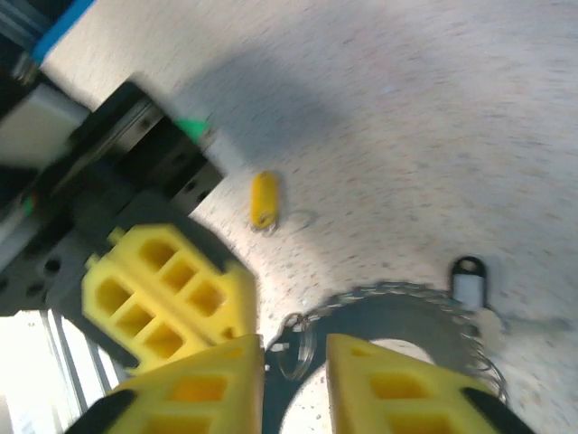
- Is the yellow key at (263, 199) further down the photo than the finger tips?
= no
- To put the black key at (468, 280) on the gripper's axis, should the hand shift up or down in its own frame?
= down
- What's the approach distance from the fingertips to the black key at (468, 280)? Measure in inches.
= 4.3
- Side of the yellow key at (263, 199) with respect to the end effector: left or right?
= left
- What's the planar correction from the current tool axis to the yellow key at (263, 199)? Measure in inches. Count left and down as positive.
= [0.9, 1.5]
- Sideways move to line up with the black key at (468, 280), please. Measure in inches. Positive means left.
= -4.2
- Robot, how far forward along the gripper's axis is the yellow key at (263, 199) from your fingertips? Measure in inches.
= 7.7
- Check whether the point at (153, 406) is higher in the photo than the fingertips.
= no
